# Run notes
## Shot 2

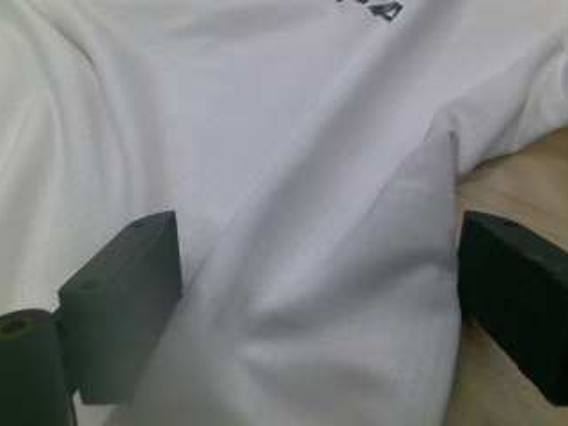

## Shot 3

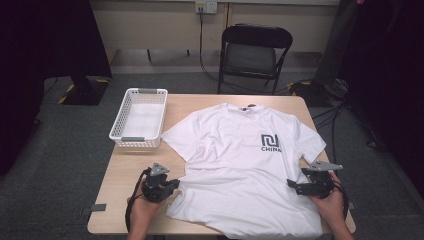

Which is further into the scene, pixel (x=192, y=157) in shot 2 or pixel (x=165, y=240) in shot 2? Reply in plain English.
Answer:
Pixel (x=192, y=157) in shot 2 is further away.
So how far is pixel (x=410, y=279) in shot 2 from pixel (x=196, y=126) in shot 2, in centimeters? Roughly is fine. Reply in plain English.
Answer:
My estimate is 10 cm.
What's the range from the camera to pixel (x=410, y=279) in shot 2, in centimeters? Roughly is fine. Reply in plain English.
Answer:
The depth is 9 cm.
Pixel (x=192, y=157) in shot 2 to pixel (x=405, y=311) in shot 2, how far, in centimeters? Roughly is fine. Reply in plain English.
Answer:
Around 9 cm.
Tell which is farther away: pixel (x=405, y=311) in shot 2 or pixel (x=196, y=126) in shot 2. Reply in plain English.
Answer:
Pixel (x=196, y=126) in shot 2, I'd say.
